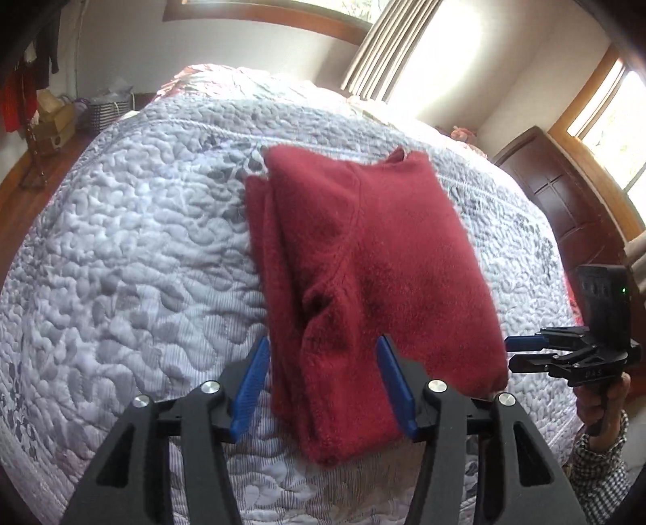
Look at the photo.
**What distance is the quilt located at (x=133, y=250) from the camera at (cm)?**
15.7

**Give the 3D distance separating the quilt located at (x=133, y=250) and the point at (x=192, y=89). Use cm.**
98.9

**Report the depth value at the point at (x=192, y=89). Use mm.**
694

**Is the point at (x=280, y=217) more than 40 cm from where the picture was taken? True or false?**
False.

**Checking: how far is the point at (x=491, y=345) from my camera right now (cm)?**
16.9

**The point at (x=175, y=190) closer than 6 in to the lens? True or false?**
False.

